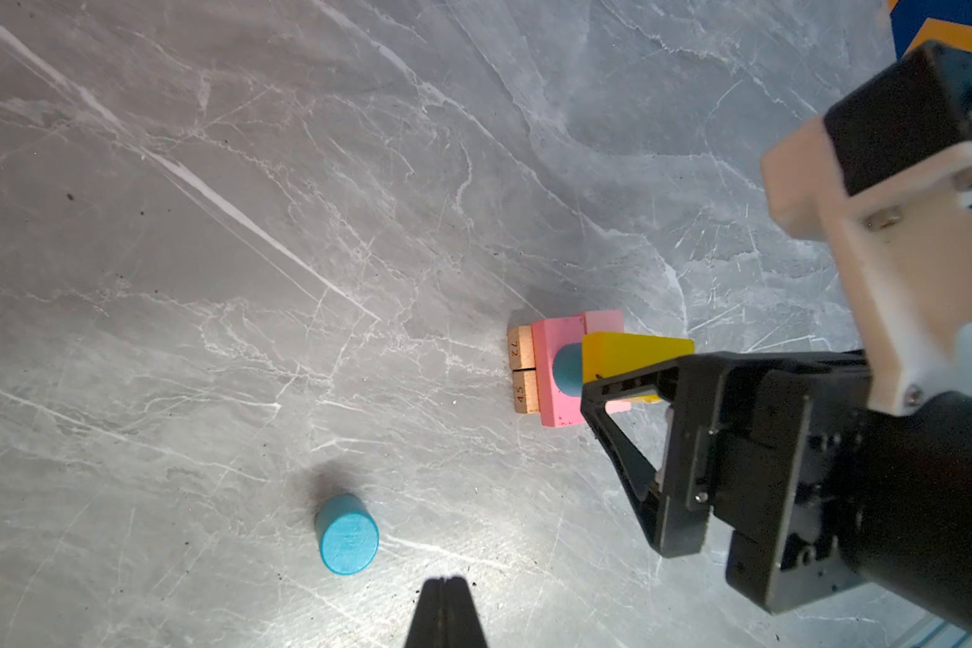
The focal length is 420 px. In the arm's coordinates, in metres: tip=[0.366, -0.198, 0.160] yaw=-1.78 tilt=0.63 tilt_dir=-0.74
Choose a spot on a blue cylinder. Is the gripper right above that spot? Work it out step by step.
Blue cylinder: pixel (347, 530)
Spot straight below the gripper: (349, 481)
Offset right in the picture ~ -0.006 m
Offset up in the picture ~ -0.016 m
Picture right, in the arm's axes = (cos(yaw), sin(yaw)) = (cos(-1.78), sin(-1.78)) = (-0.208, -0.978)
Picture up, in the arm's axes = (-sin(yaw), cos(yaw)) = (0.978, -0.208)
Move = offset right * picture right + offset up * picture up = -0.006 * (-0.208, -0.978) + (-0.016) * (0.978, -0.208) = (-0.014, 0.009) m
Goal = tip + move = (0.366, -0.198) + (-0.014, 0.009) = (0.352, -0.189) m
Length of the move = sqrt((-0.014)**2 + 0.009**2) = 0.017 m
Lined up (within 0.02 m)? 0.017 < 0.02, so yes
